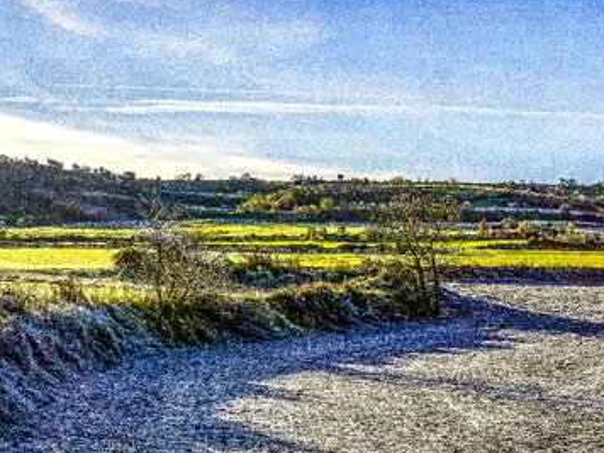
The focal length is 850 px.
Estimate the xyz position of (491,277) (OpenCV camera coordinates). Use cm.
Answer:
(1131, 307, 5029)

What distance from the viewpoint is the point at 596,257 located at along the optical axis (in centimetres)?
6562

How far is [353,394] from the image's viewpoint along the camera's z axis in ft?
62.9

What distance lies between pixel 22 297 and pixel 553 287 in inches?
1337

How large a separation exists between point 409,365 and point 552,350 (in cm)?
585

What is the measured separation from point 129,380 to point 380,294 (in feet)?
51.5

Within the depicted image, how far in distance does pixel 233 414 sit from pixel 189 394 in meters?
2.15

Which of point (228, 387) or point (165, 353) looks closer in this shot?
point (228, 387)

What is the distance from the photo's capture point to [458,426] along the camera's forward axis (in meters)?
16.1

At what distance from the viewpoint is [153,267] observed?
27.3m

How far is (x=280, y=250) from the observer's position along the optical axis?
63308 millimetres

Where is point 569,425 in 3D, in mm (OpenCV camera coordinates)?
(5195, 3884, 16206)

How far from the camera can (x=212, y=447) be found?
14807 mm

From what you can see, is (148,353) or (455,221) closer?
(148,353)

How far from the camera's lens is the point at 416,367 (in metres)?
22.7

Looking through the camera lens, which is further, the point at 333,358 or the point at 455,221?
the point at 455,221

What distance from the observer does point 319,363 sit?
2319 centimetres

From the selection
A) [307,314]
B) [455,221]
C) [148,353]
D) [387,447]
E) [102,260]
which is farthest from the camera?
[102,260]

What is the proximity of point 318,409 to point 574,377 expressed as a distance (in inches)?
301

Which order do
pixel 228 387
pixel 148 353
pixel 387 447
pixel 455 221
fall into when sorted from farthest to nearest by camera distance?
1. pixel 455 221
2. pixel 148 353
3. pixel 228 387
4. pixel 387 447

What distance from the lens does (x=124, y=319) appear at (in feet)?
81.0

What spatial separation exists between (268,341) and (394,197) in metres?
12.3

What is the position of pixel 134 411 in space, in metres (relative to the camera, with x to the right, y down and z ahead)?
(-3.23, 3.62, 17.30)
